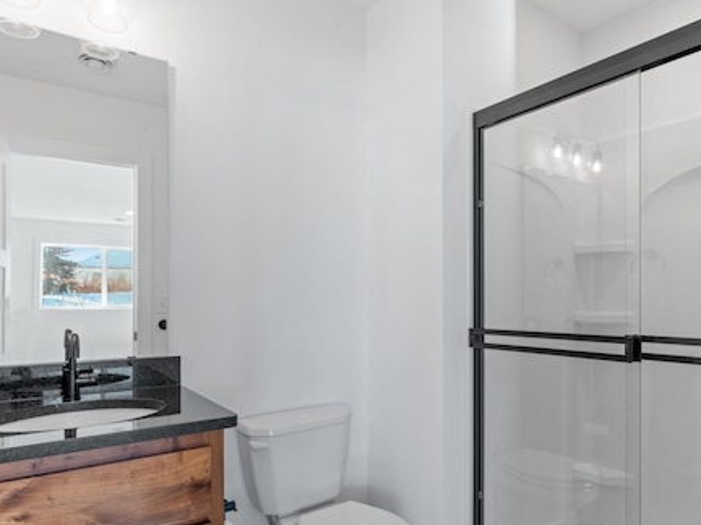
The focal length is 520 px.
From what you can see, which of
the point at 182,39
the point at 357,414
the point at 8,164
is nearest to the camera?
the point at 8,164

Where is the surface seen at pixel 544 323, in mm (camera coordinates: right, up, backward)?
(698, -221, -1856)

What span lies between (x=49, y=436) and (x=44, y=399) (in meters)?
0.49

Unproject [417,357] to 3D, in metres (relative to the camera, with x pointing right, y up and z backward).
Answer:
(0.27, -0.38, -2.04)

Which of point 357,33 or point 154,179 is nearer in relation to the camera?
point 154,179

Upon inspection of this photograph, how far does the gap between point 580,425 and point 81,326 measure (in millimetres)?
1707

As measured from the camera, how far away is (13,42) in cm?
156

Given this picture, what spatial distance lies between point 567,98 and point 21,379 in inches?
77.0

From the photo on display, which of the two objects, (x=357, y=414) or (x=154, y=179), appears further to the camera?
(x=357, y=414)

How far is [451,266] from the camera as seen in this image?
1.99m

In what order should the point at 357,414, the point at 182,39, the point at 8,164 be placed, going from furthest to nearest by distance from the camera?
the point at 357,414, the point at 182,39, the point at 8,164

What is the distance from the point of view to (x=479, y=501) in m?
1.98

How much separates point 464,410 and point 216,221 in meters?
1.19

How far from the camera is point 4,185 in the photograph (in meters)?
1.57

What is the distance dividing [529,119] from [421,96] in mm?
435

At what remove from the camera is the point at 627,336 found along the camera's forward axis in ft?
5.31

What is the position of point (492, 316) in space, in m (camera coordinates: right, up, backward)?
(0.55, -0.21, -1.99)

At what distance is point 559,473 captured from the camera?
1837 millimetres

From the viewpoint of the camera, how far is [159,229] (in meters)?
1.80

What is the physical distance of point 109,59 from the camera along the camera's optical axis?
1712mm

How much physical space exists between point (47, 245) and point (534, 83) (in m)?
2.12

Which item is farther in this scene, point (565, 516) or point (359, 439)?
point (359, 439)

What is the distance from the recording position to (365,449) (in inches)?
88.6
